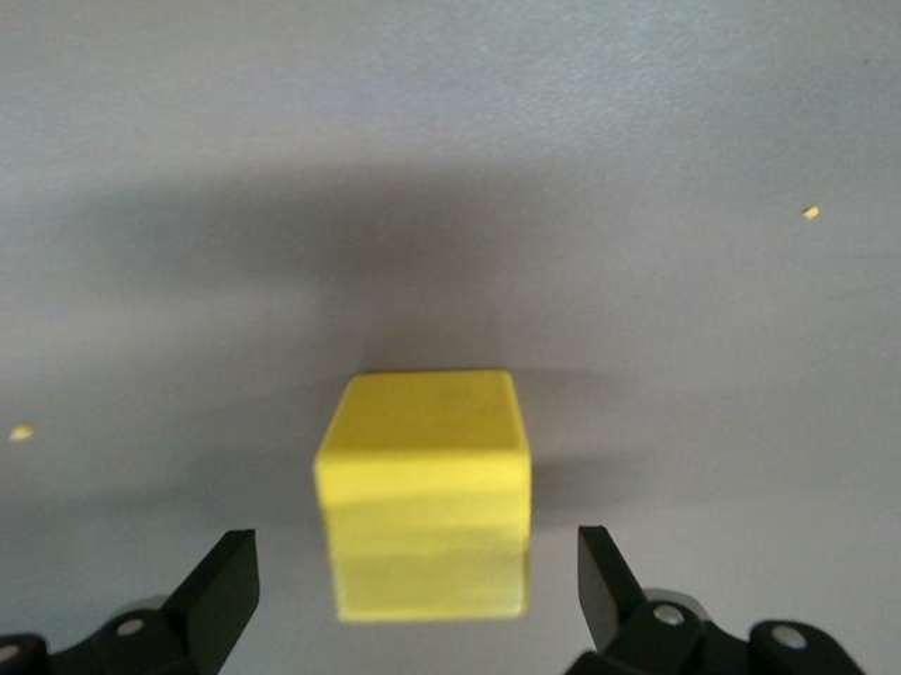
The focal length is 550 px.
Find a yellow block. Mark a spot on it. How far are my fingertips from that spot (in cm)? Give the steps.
Where the fingertips would meet: at (418, 537), depth ≈ 16.4 cm
Yellow block: at (424, 464), depth ≈ 12.0 cm
Ahead = object depth − fingertip depth = 12.0 − 16.4 = -4.4 cm
Right of the fingertips ≈ 0.4 cm
Down from the fingertips ≈ -3.2 cm
Total distance = √(ahead² + right² + down²) = √((-4.4)² + 0.4² + (-3.2)²) = 5.5 cm
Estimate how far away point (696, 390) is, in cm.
16.3
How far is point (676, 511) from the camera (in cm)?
17.7
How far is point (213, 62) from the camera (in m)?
0.133
